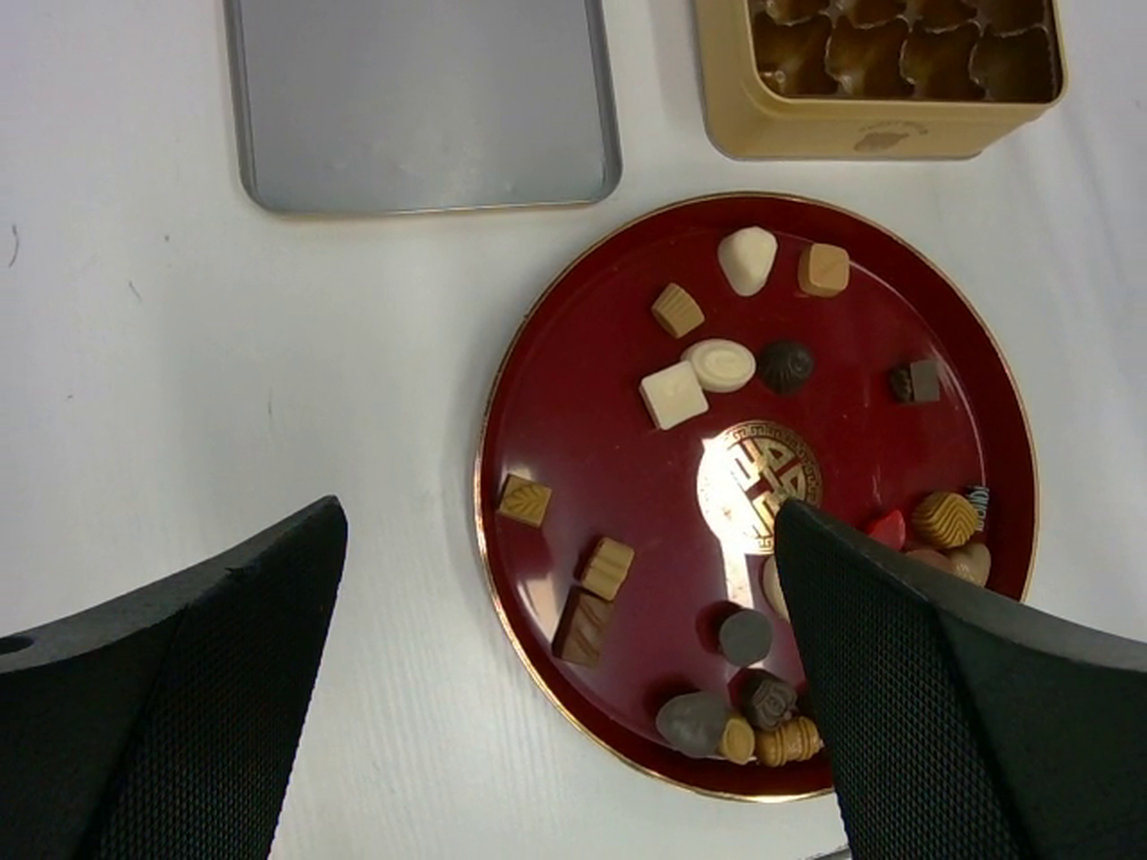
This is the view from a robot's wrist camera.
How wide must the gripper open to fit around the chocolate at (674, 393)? about 2.7 centimetres
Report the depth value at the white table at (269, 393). about 32.9 centimetres
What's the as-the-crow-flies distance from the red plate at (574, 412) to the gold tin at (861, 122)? about 20.8 centimetres
